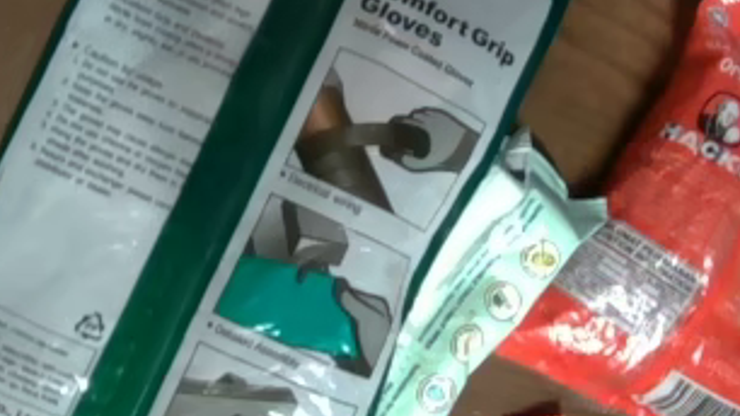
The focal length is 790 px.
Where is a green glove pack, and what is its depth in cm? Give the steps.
Pixel: (305, 27)
Opposite edges: (3, 141), (398, 325)
Span in pixels = sqrt((398 - 3)^2 + (325 - 141)^2) = 436 px
Physical span: about 12.7 cm
Depth = focal length * physical span / span in pixels = 790 * 12.7 / 436 = 23.0 cm
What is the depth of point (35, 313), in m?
0.227
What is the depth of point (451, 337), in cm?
25.4
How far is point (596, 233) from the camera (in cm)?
26.7
